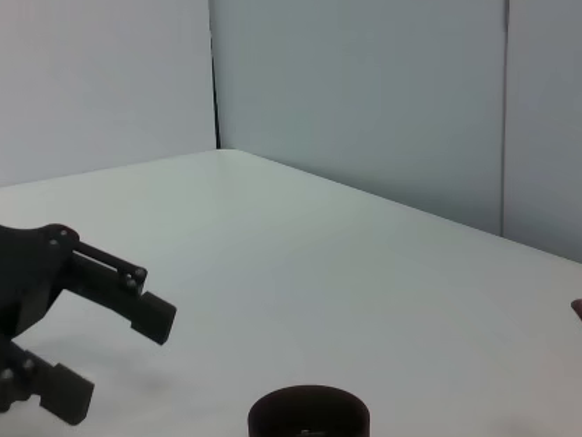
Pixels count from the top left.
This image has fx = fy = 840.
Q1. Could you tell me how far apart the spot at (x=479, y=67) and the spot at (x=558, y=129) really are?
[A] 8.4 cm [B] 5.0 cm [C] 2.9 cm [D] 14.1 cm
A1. [A]

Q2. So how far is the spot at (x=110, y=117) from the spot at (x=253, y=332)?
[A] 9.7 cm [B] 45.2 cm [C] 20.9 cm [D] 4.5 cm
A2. [B]

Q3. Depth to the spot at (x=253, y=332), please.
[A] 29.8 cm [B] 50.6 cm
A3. [B]

